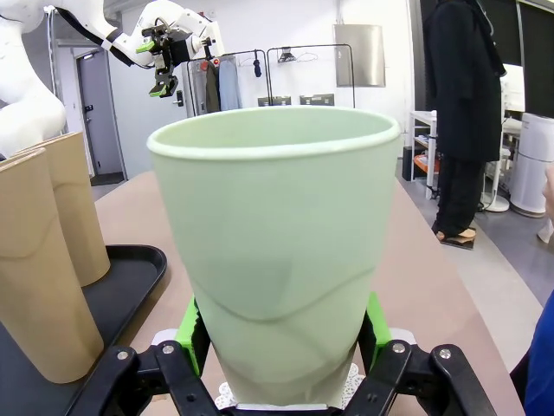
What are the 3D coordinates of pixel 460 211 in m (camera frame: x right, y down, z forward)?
(1.161, -0.026, 1.808)

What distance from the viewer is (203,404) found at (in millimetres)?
72

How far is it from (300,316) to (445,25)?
1999mm

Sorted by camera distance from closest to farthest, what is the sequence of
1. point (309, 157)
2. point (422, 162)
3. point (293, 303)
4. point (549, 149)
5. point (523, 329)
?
point (309, 157)
point (293, 303)
point (523, 329)
point (549, 149)
point (422, 162)

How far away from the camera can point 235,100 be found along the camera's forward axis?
11.655 ft

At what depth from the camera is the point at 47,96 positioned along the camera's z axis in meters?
0.560

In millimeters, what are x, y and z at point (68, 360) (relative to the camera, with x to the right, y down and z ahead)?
(-149, 101, 168)

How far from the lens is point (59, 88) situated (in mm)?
2665

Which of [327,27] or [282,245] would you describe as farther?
[327,27]

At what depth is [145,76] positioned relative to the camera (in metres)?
3.609

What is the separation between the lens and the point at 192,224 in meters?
0.075

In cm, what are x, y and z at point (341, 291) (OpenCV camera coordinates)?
(1.7, 2.1, 8.6)

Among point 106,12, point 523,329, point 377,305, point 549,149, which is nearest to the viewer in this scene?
point 377,305

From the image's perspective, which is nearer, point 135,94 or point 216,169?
point 216,169

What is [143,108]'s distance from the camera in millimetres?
3785

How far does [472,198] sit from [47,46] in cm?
417.9

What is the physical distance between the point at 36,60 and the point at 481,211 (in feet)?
14.845

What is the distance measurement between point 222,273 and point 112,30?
2.669 ft

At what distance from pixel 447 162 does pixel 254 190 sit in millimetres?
2049

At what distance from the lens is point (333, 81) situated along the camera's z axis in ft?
11.403

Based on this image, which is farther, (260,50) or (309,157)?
(260,50)

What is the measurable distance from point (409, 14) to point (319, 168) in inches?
165.09

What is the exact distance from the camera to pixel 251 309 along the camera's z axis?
8.5cm
